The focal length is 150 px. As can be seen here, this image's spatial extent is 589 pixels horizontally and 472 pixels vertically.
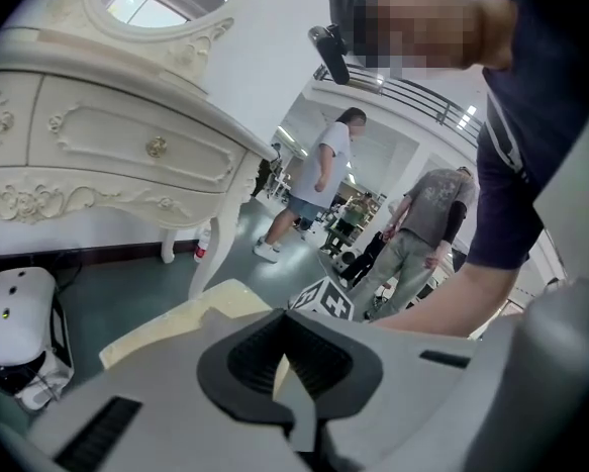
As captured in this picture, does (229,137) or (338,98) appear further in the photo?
(338,98)

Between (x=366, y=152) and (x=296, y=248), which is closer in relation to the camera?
(x=296, y=248)

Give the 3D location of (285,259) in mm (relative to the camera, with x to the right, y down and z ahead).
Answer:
(-102, 263, 1709)

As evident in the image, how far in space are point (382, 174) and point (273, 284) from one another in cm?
462.4

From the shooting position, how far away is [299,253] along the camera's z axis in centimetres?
210.6

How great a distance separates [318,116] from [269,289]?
13.313ft

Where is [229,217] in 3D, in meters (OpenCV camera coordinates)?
(-0.184, -0.052, 0.412)

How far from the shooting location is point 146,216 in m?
0.208

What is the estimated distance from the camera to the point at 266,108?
0.684 m

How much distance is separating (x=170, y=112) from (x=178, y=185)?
125 mm

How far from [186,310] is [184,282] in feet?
1.998

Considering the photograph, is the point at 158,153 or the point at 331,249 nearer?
the point at 158,153

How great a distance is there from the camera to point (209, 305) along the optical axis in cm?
27.5

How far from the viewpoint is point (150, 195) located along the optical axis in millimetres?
194

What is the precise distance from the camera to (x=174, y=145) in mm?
180

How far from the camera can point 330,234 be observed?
10.004 feet

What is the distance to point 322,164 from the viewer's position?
3.427ft

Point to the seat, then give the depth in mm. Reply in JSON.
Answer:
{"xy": [165, 331], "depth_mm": 178}
